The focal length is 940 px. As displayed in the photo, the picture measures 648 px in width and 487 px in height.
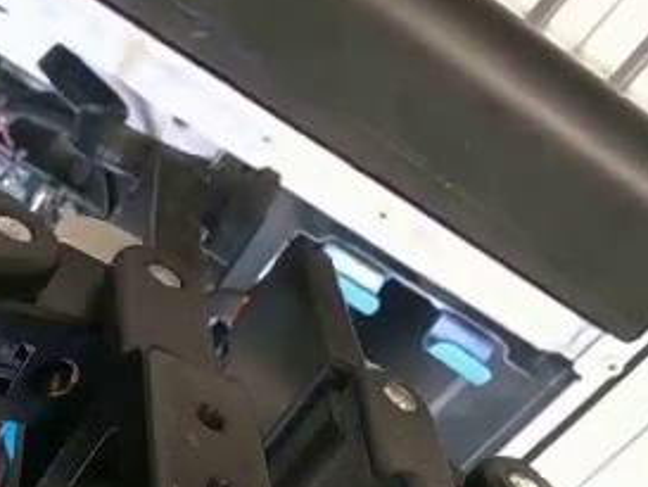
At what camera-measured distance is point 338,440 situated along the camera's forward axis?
4.71 inches

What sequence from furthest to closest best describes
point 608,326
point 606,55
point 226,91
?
point 606,55
point 608,326
point 226,91

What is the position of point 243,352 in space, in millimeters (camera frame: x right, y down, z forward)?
(-13, 17, 149)

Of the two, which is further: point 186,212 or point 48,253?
point 186,212

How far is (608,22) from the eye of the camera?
335mm

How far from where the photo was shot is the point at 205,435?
0.293 feet

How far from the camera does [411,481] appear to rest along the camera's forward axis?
0.339ft

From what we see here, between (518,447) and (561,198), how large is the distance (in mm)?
62

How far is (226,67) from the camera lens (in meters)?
0.174

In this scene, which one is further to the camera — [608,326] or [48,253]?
[608,326]

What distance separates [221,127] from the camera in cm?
18.0

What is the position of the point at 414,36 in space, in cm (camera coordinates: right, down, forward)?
(1.6, -3.7, 17.6)

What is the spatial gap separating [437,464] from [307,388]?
0.071 ft

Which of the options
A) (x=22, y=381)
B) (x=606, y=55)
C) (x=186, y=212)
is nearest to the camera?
(x=22, y=381)

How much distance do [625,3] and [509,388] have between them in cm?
16.1

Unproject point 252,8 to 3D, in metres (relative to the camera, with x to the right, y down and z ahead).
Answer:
(-0.013, -0.042, 0.170)

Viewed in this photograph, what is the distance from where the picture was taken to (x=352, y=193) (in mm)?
187

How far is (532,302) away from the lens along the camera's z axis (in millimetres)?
200

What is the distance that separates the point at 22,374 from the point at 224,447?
0.031m

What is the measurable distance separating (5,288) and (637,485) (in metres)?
0.383

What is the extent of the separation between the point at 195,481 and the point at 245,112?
0.107m

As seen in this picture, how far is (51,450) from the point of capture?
0.357ft

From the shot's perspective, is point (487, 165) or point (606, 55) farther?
point (606, 55)
